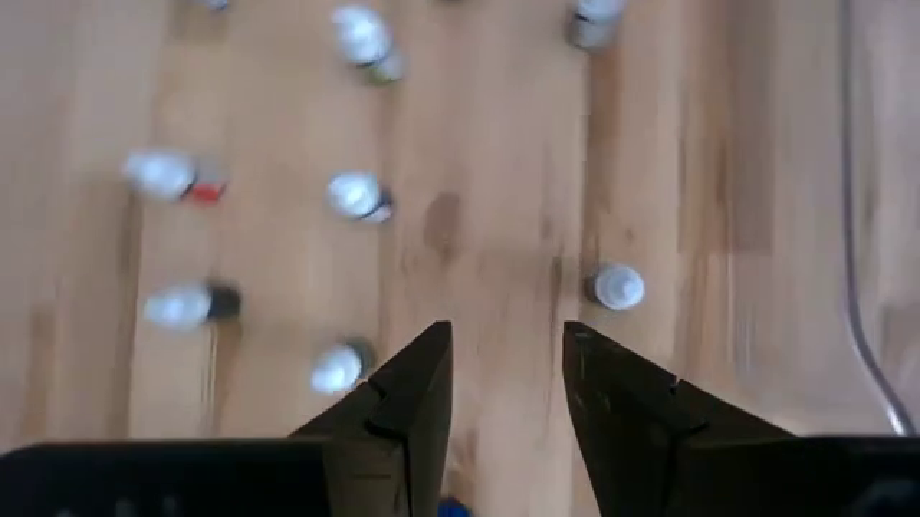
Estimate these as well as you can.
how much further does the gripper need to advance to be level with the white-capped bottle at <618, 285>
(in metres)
The white-capped bottle at <618, 285> is 0.07 metres ahead.
